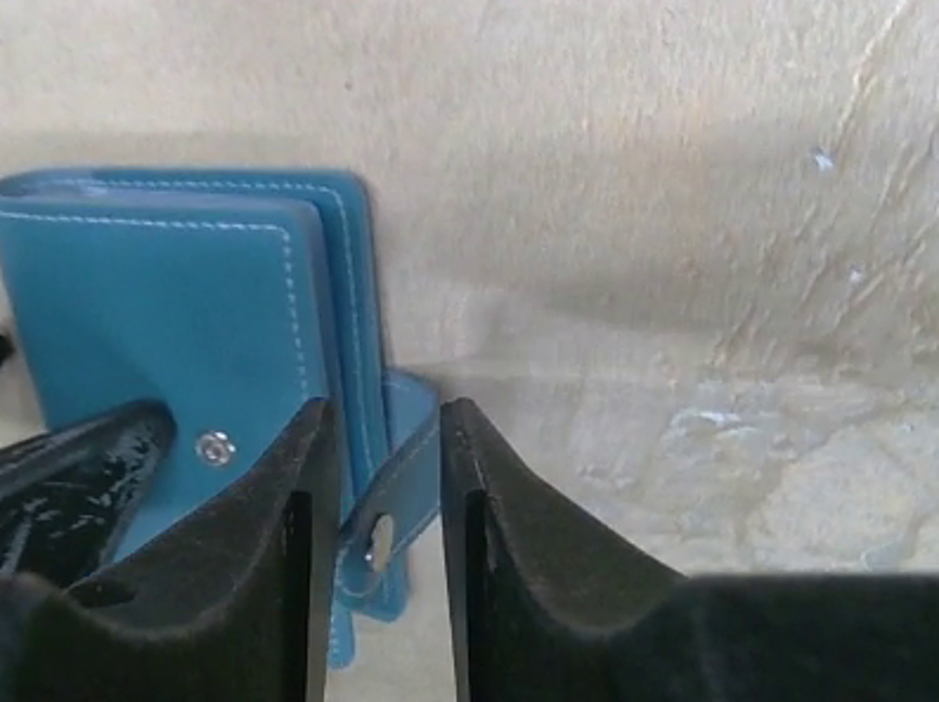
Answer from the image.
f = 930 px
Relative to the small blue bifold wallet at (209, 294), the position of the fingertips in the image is lower.
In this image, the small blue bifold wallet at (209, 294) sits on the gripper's left.
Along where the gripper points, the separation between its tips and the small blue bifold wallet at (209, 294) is 3 centimetres.
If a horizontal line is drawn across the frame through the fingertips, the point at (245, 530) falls below it.
